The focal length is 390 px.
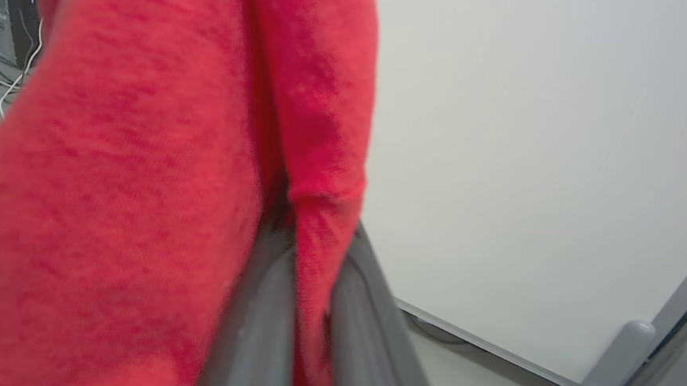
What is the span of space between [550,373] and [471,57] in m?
0.547

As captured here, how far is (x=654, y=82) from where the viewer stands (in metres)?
0.471

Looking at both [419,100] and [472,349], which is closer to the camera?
[419,100]

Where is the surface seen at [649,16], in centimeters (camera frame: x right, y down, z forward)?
(35.7, -20.6, 44.4)

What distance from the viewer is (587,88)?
50.1cm

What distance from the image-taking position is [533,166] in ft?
1.855

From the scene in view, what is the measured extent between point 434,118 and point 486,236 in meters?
0.207

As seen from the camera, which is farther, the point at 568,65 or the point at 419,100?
the point at 419,100

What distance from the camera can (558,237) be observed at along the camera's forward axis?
0.595 metres

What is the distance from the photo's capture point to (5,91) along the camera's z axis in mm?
1198

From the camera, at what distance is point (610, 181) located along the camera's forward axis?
536 mm

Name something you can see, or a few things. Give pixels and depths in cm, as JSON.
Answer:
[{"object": "computer tower", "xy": [7, 5], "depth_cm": 116.4}]

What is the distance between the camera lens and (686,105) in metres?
0.468

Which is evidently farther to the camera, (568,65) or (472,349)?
(472,349)

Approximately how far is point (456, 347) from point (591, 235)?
0.352m

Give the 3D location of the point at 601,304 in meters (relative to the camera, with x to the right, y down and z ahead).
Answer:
(0.384, 0.166, 0.612)

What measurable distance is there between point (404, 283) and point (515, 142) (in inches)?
12.83

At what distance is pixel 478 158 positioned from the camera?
0.592 m
